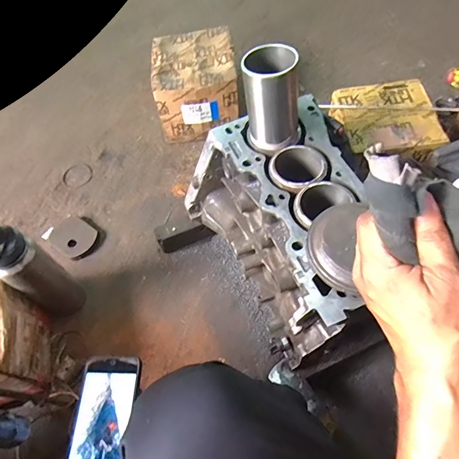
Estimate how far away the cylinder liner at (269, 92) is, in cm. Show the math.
Edges: (269, 43), (269, 154)
Actual span ≈ 16.8 cm
Apparent span = 154 - 43 = 111 px
Focal length ≈ 370 px
Distance from the camera = focal length * actual span / apparent span = 370 * 16.8 / 111 = 56.0 cm
